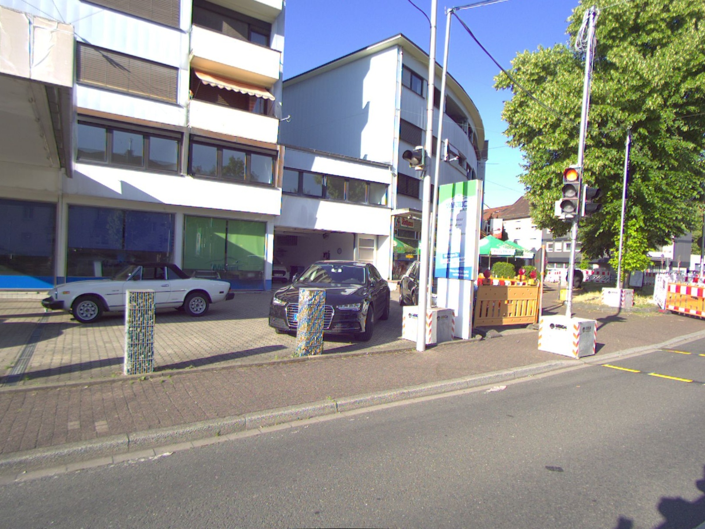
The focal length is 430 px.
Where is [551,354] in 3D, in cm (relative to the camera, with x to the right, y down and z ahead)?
(343, 149, 756)

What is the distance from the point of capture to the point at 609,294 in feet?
50.2

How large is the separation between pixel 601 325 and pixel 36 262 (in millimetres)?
16950

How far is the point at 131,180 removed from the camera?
14.7 meters

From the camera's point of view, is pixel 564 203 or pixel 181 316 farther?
pixel 181 316

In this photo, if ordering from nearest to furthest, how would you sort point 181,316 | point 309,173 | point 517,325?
point 181,316 < point 517,325 < point 309,173

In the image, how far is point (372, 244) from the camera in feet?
72.2

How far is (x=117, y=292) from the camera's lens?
9.45 m

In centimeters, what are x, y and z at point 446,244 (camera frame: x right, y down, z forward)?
(193, -39, 902)

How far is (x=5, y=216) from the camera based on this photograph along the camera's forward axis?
1341cm

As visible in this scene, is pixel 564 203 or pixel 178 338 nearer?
pixel 178 338

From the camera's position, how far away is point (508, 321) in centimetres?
1119

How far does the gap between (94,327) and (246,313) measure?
3397 millimetres

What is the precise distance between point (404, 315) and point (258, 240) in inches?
432

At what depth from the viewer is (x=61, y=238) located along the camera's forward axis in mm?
14157

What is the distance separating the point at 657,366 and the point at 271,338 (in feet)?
20.7

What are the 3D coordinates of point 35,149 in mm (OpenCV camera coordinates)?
(-8490, -2948, 11464)

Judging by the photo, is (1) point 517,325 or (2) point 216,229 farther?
(2) point 216,229

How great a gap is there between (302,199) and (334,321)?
12.3 meters

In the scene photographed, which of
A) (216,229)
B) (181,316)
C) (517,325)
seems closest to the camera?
(181,316)

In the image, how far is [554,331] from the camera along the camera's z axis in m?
7.96

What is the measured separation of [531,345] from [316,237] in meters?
18.0

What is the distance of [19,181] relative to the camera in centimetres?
1302
